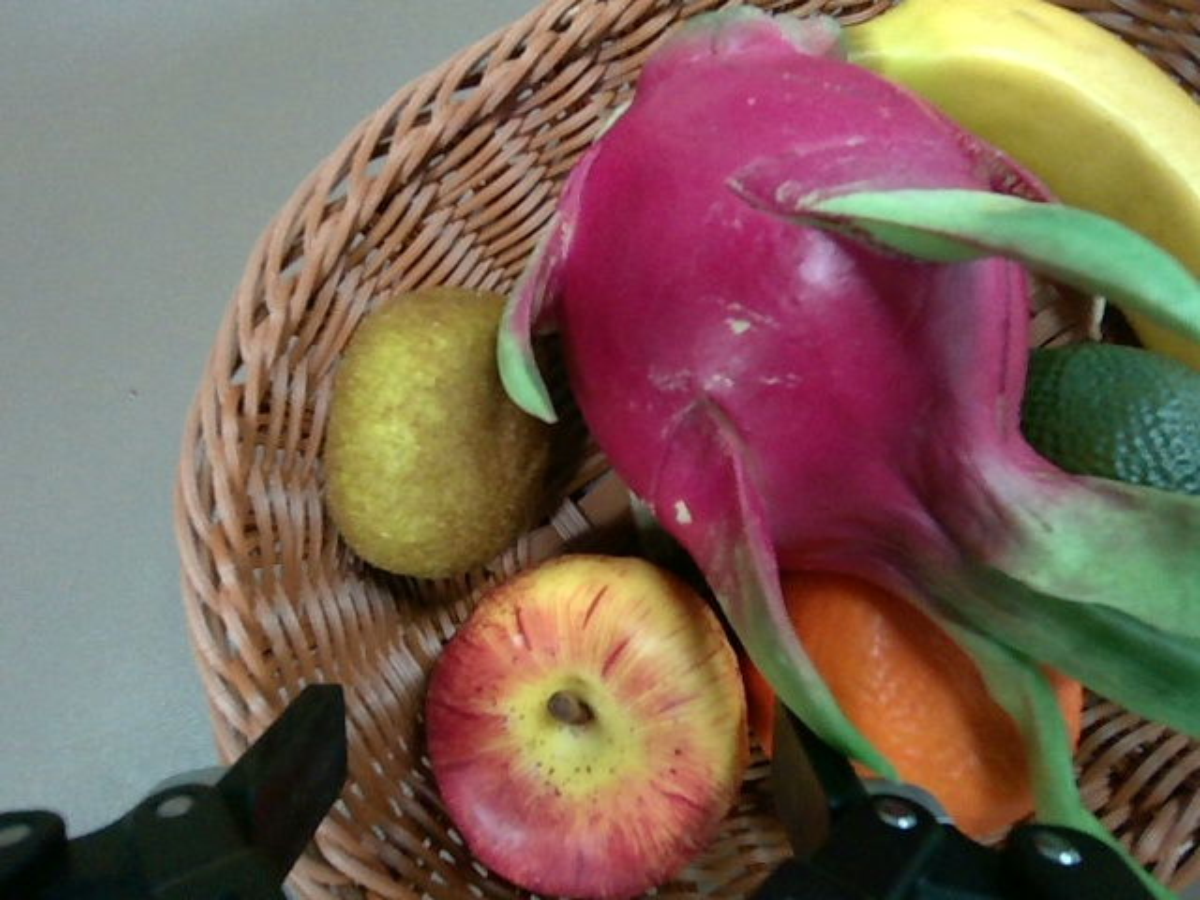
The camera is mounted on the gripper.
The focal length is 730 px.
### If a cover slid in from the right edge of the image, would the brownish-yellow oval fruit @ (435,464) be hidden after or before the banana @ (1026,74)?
After

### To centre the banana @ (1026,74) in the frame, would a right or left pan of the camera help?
Right

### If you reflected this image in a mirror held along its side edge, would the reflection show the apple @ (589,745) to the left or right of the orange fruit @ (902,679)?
Right

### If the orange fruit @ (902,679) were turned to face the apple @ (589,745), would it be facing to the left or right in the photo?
Left

